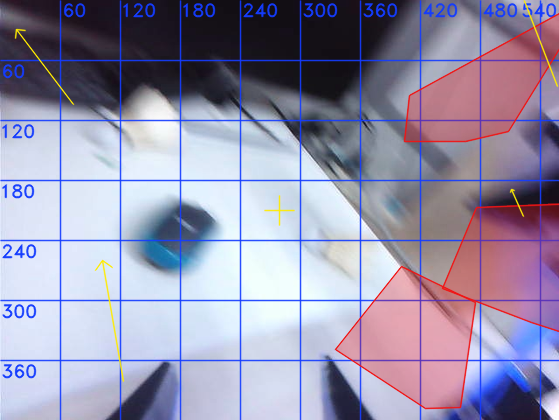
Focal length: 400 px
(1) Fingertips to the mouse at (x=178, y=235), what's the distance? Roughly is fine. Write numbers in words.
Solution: two hundred sixty-seven millimetres
